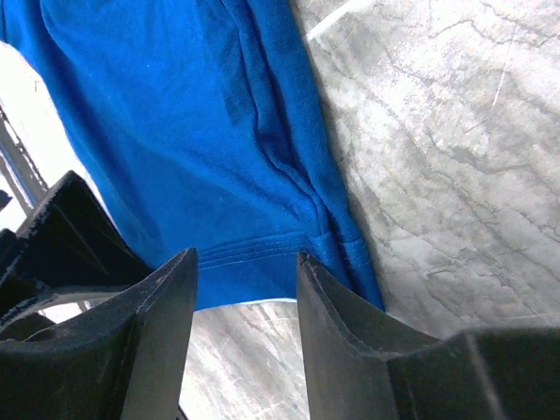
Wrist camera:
### Depth to the spot at pixel x=163, y=400, please.
A) 0.202 m
B) 0.101 m
B

### what depth is the spot at pixel x=241, y=136 at
A) 0.255 m
B) 0.139 m
C) 0.076 m
D) 0.468 m
B

### I want to know how far the spot at pixel x=195, y=285 is from the camera.
A) 0.146 m
B) 0.080 m
A

### What depth would a depth sensor at the camera report for the spot at pixel x=312, y=147?
A) 0.124 m
B) 0.195 m
A

### what is distance of the spot at pixel x=261, y=409 to the camera
A) 0.858 m
B) 0.233 m
C) 0.447 m
D) 0.122 m
B

